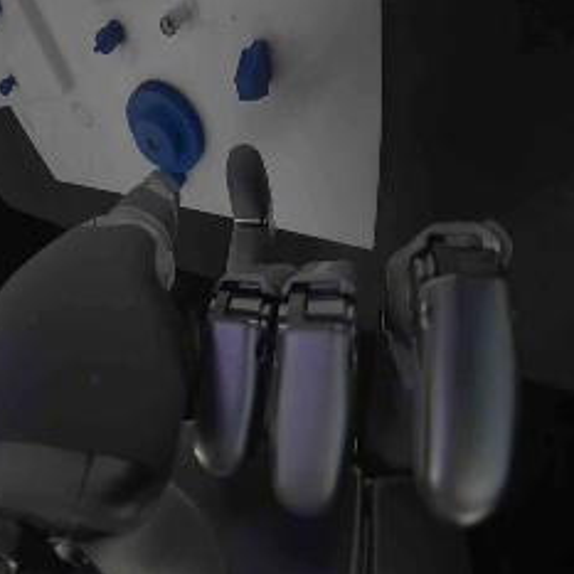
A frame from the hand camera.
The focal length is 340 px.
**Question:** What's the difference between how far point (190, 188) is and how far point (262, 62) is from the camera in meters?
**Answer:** 0.106

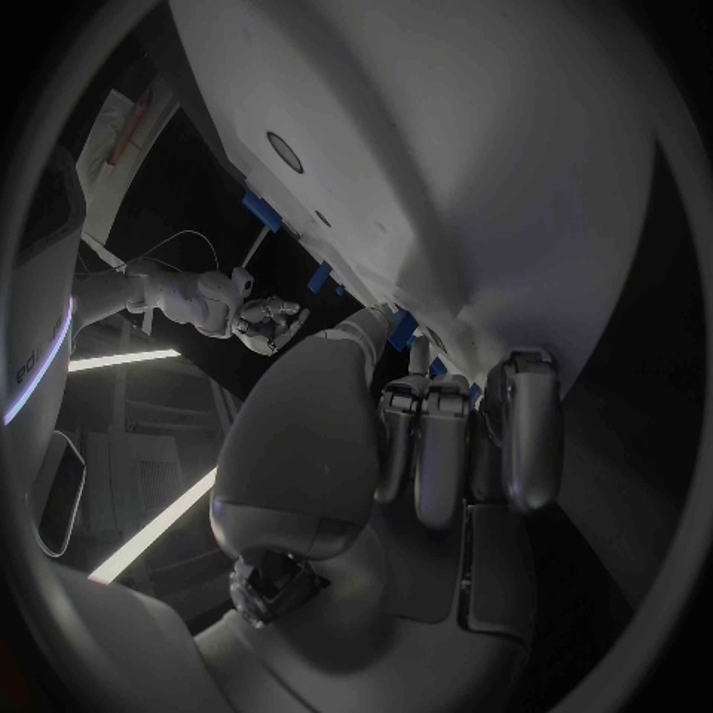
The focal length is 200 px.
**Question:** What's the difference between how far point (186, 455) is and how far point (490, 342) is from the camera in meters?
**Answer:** 1.460

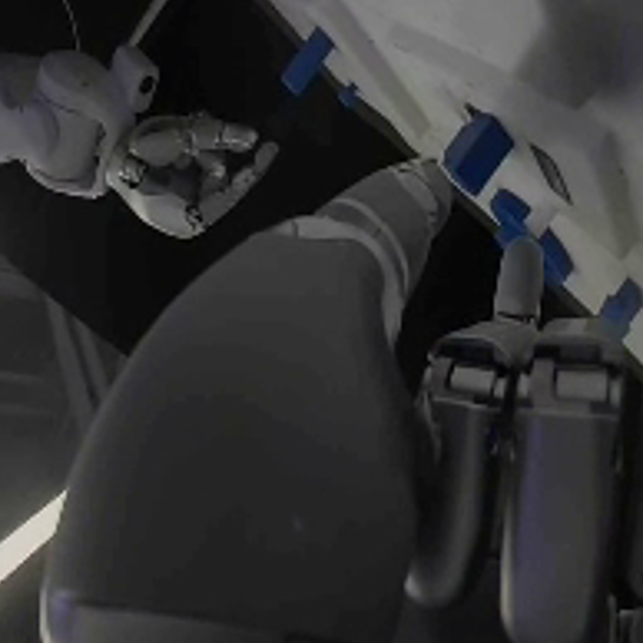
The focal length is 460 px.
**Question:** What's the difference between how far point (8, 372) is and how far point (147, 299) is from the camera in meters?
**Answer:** 0.727

